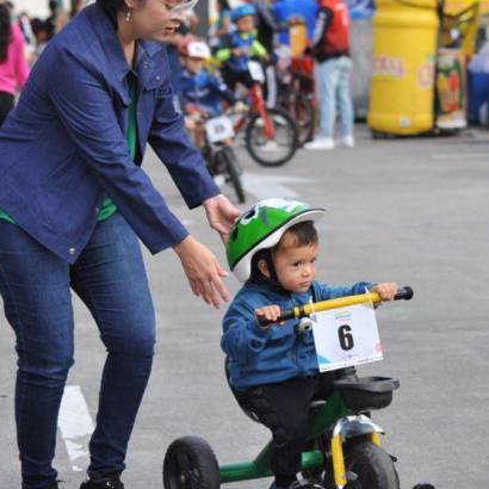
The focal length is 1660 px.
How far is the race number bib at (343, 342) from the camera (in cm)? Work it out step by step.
Edge pixels: (314, 342), (378, 331)
Physical size ≈ 19.1 cm
Size in pixels = sqrt((378 - 314)^2 + (342 - 331)^2) = 65 px
Distance from the camera = focal length * physical size / size in pixels = 1660 * 19.1 / 65 = 487.8 cm
